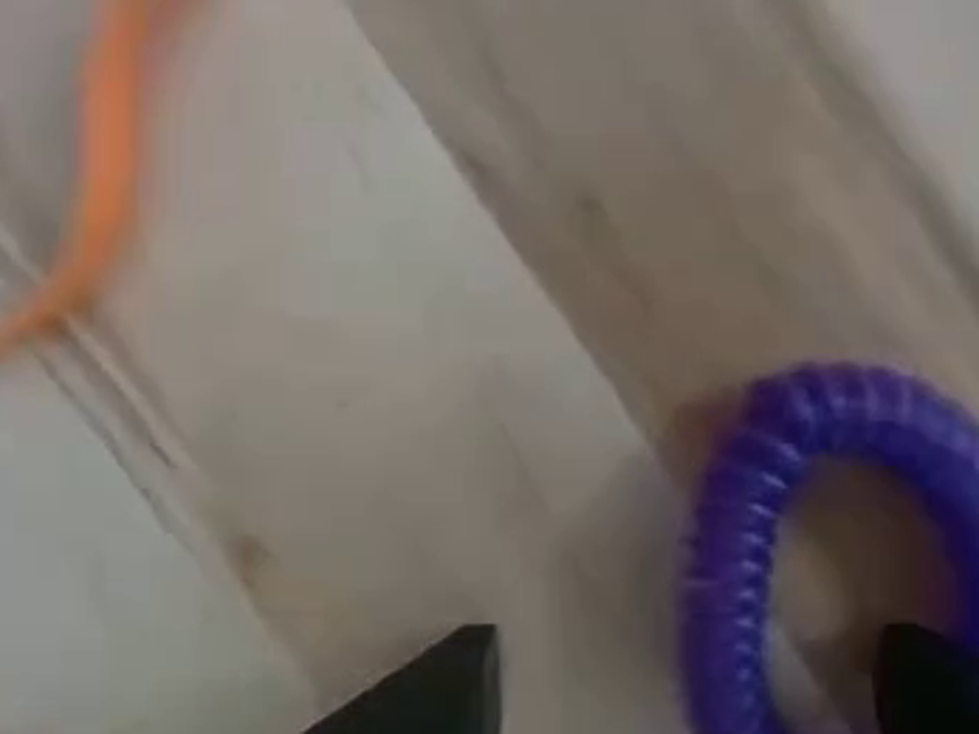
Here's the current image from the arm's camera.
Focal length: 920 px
Input: For the fingertips to meet the purple coil, what sideways, vertical and forward/back shift is required?
Output: right: 16 mm, up: 29 mm, forward: 3 mm
